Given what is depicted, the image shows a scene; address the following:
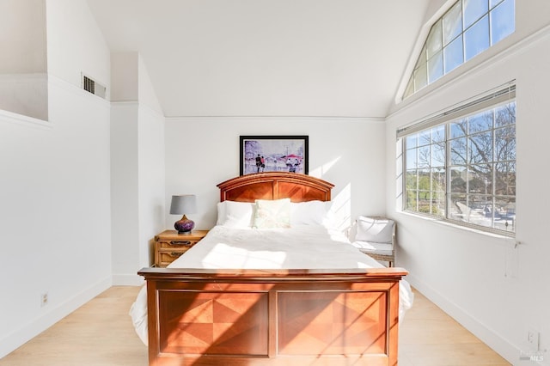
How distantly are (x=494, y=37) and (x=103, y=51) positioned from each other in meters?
3.98

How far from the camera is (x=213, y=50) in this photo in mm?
3705

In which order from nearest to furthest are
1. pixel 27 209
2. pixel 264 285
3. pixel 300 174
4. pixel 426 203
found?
pixel 264 285
pixel 27 209
pixel 426 203
pixel 300 174

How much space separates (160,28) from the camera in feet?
11.4

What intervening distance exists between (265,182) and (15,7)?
319 cm

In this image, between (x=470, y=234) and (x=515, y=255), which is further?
(x=470, y=234)

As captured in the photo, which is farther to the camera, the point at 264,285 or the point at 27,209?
the point at 27,209

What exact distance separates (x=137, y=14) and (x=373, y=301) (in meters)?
3.69

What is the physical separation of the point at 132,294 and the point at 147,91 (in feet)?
8.24

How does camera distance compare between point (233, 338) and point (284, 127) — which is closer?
point (233, 338)

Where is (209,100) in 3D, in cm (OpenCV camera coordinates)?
(-93, -116, 429)

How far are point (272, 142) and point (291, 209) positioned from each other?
1.08m

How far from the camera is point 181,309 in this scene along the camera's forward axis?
6.62ft

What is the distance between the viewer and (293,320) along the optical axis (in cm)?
200

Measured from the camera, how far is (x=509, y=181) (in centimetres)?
235

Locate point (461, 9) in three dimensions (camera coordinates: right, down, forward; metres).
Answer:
(1.80, -1.68, 2.95)

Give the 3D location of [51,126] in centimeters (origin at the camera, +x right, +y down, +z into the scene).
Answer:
(-207, -52, 282)

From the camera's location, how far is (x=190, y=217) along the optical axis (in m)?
4.54

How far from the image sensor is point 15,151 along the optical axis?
95.6 inches

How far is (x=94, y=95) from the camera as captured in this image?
11.2ft

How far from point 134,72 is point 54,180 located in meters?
1.64

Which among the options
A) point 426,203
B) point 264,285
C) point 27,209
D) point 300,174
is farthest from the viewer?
point 300,174

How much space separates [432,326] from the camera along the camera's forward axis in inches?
108
